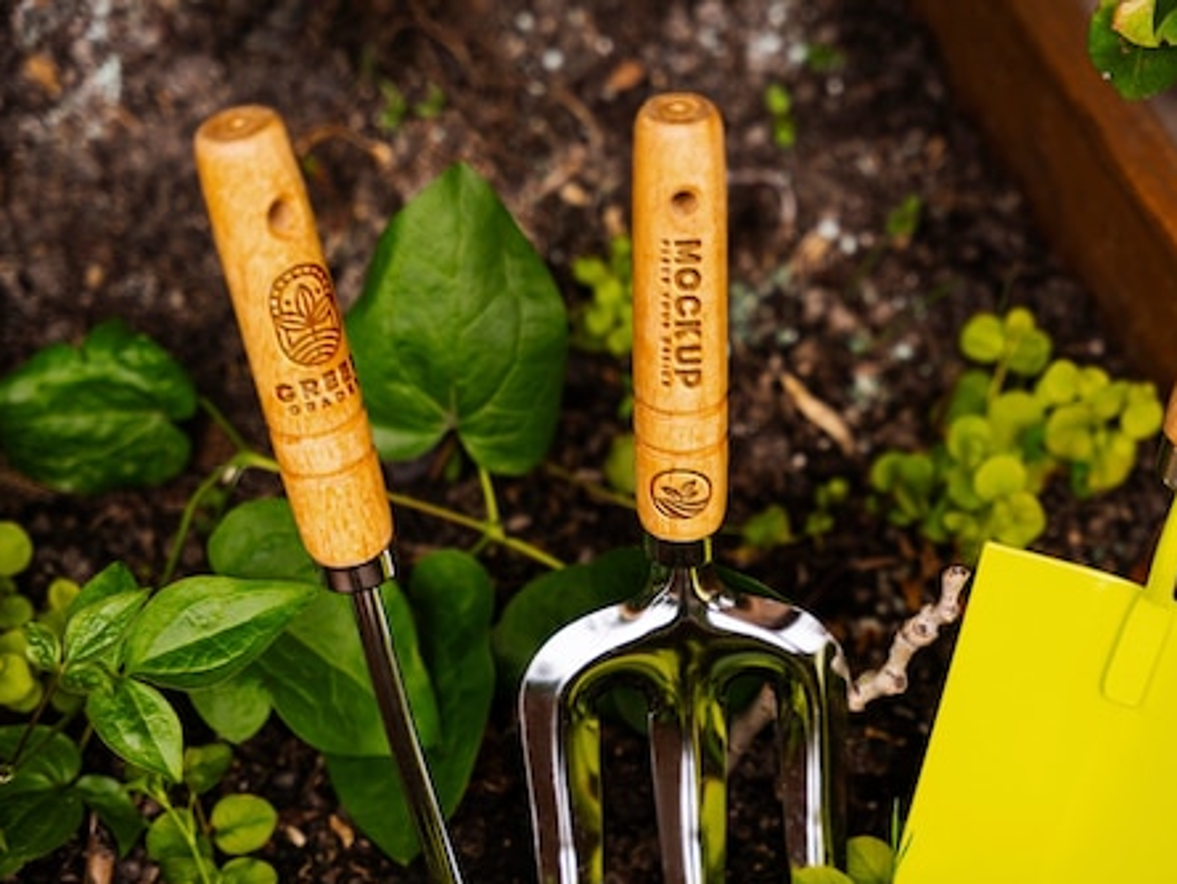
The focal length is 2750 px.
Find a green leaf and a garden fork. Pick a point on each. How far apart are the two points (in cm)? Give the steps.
Green leaf: pixel (461, 332), depth ≈ 90.2 cm
Garden fork: pixel (681, 594), depth ≈ 82.4 cm
Gap in the image plane ≈ 11.4 cm
Depth gap = 90.2 - 82.4 = 7.8 cm
Distance = √(gap in the image plane² + depth gap²) = √(11.4² + 7.8²) = 13.8 cm
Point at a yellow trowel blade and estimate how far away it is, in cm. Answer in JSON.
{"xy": [1085, 784], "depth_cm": 85.8}
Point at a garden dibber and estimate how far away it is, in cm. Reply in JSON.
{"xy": [321, 440], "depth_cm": 74.0}
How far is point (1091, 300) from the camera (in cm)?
102.6
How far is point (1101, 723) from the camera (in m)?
0.851
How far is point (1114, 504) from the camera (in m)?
0.990
